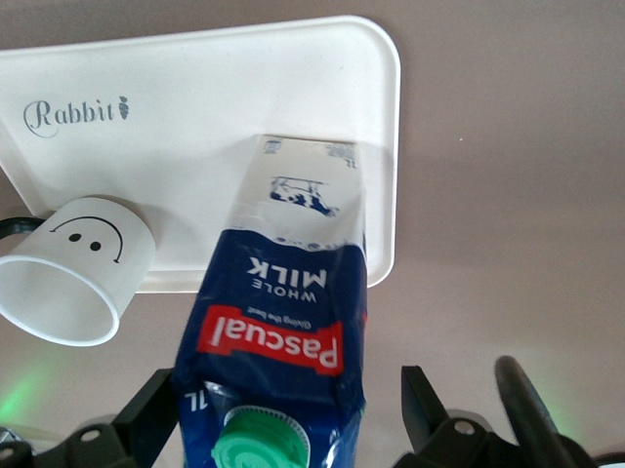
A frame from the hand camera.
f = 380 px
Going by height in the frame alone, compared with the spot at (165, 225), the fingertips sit lower.
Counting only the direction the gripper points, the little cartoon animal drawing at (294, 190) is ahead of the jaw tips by 60mm.
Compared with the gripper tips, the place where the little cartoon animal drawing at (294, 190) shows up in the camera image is higher.
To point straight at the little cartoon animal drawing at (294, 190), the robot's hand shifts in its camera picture up.
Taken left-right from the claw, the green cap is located 7mm left.
